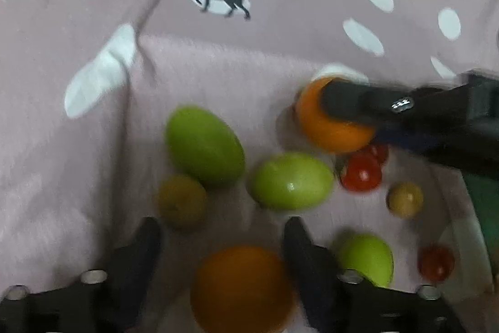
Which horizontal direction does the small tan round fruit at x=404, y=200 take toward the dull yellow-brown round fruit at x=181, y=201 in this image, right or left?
Left.

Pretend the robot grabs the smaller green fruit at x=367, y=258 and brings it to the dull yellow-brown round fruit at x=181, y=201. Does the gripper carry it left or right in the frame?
Left.

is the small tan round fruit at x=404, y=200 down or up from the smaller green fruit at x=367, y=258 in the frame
Up.

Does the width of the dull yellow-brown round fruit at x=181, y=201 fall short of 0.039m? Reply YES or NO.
YES.

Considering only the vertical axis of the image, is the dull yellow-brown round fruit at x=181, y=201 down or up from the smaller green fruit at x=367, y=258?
Up.

